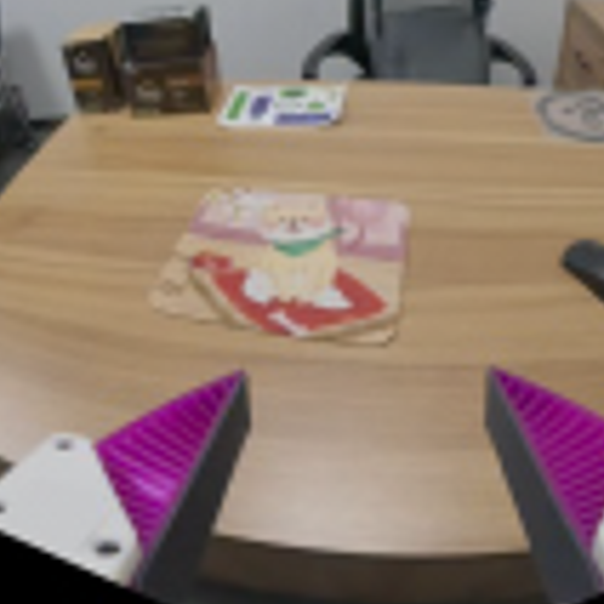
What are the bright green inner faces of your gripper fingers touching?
The inner faces of my gripper fingers are magenta, not green, and they aren't touching anything.
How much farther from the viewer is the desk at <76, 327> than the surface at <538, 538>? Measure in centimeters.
roughly 40.7 centimeters
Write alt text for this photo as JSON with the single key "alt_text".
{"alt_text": "A wooden table with a flat picture of a cartoon animal in the middle, seen between two gripper fingers with magenta inner faces."}
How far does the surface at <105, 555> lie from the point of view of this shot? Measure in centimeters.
roughly 7.6 centimeters
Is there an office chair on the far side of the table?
Yes, there is.
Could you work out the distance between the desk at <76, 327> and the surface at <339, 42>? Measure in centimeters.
roughly 117.3 centimeters
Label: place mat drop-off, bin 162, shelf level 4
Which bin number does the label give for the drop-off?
The label gives bin 162.
